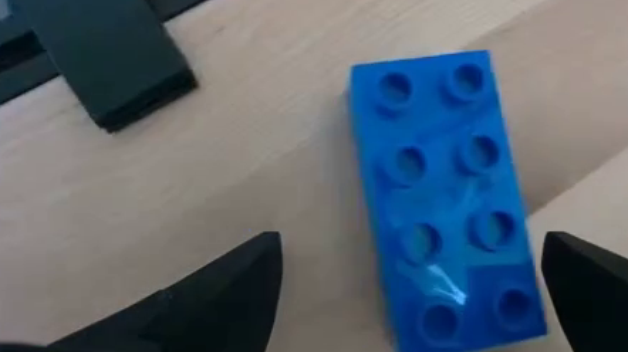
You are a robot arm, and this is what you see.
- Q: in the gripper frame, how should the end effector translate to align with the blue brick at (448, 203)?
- right 0.5 cm, up 1.8 cm
